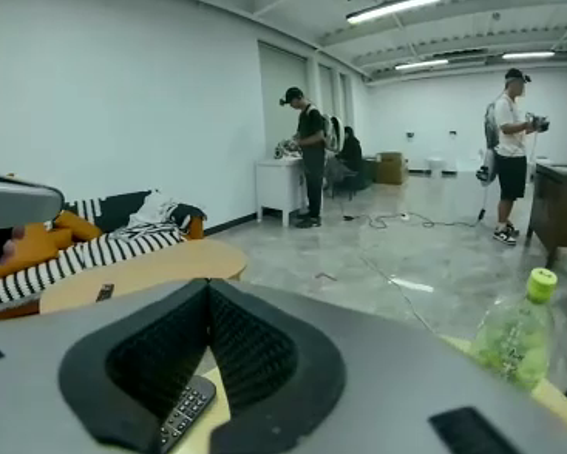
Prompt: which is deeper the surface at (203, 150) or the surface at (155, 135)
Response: The surface at (203, 150)

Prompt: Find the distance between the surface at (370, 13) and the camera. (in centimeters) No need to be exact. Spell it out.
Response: Two hundred ten centimetres

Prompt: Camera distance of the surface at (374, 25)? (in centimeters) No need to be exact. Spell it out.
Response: Two hundred ninety-one centimetres

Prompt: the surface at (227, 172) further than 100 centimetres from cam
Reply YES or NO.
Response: YES

